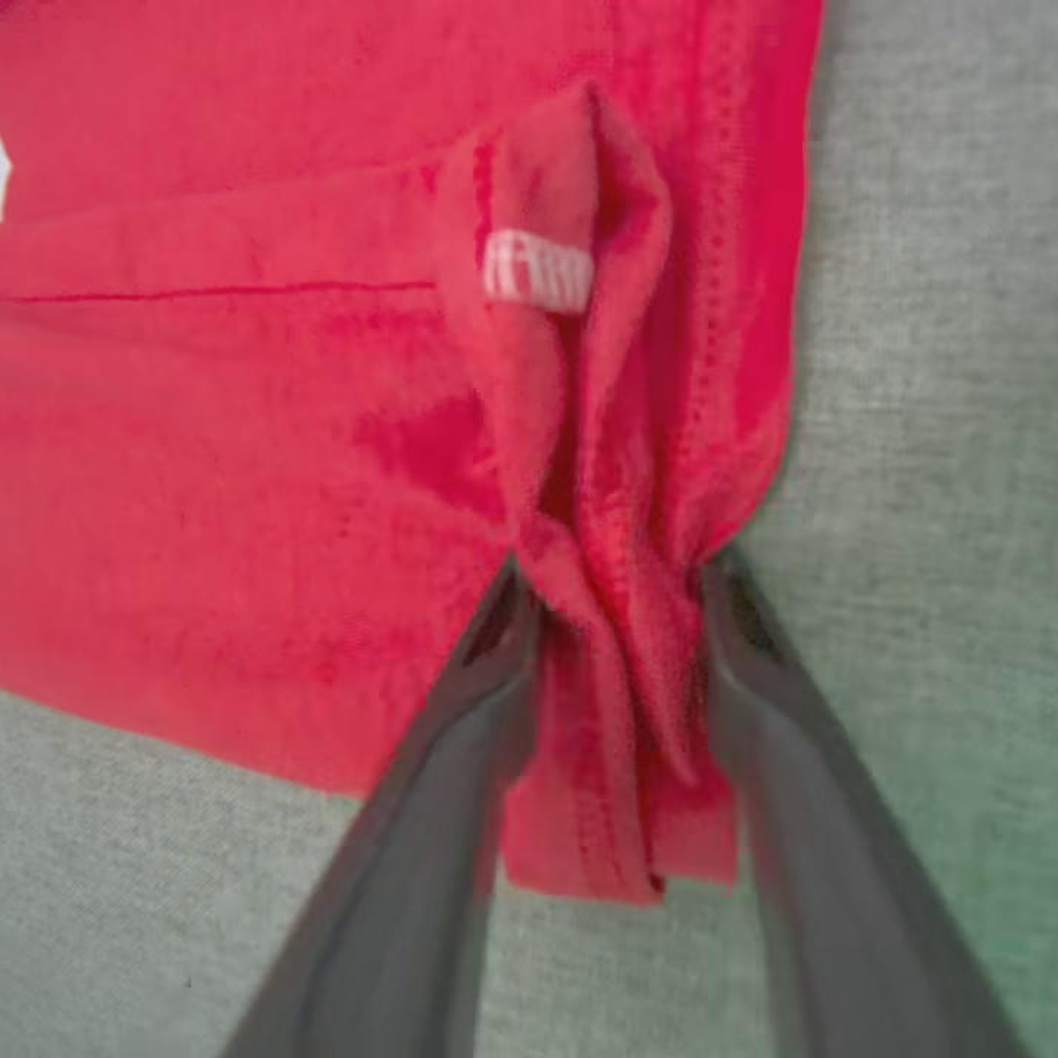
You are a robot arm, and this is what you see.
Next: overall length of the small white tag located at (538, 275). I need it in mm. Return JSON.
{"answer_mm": 13}
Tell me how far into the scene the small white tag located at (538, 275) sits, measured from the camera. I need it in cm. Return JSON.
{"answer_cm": 8.1}
